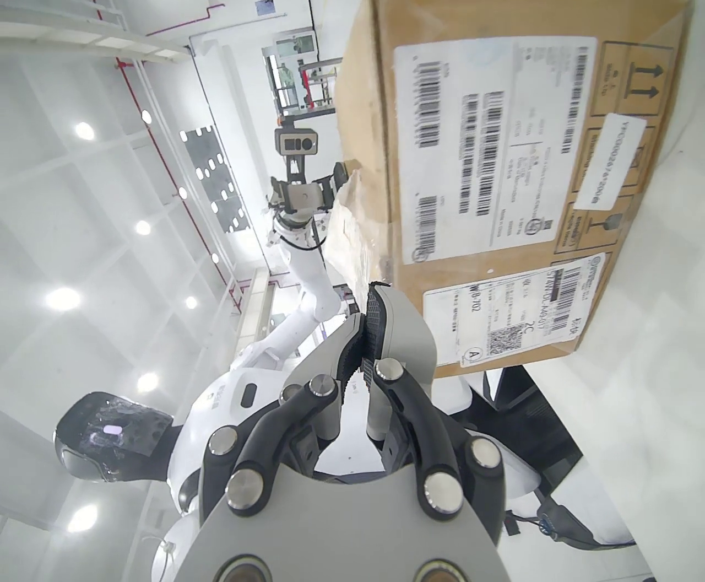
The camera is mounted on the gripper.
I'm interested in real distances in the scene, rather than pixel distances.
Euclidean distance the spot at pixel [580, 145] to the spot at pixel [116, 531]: 5.4m
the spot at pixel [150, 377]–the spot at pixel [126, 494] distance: 1.5m
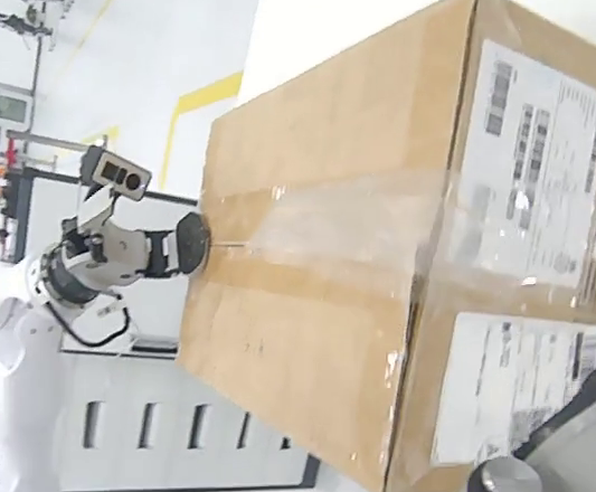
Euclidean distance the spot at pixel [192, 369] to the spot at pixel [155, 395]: 0.8m
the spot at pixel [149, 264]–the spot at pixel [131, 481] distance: 0.9m
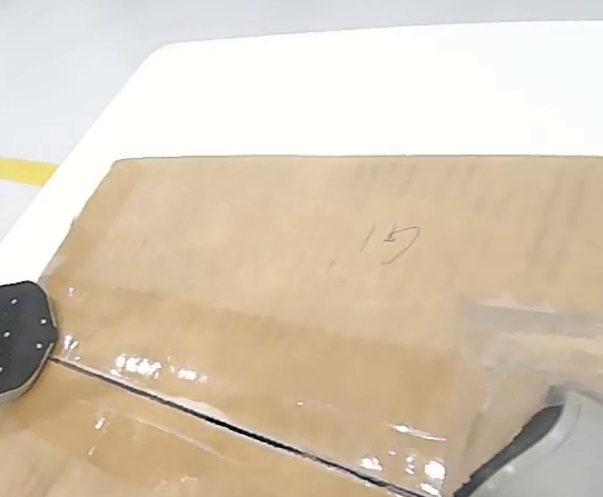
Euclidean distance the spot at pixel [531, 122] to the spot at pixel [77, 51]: 2.2m
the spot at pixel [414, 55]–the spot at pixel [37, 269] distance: 0.4m
